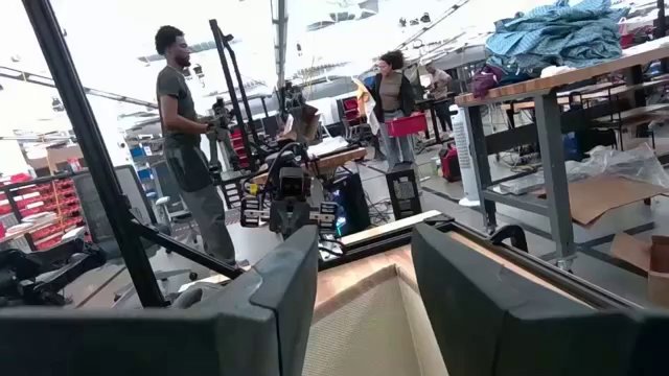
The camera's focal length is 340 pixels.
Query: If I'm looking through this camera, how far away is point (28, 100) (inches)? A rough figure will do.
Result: 163 in
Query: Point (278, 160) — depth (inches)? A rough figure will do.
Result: 26 in
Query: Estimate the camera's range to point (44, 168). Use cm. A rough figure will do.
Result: 391 cm
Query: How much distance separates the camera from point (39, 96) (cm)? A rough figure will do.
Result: 421 cm
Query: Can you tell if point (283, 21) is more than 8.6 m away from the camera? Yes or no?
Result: No
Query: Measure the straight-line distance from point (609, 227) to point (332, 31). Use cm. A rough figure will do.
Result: 488 cm
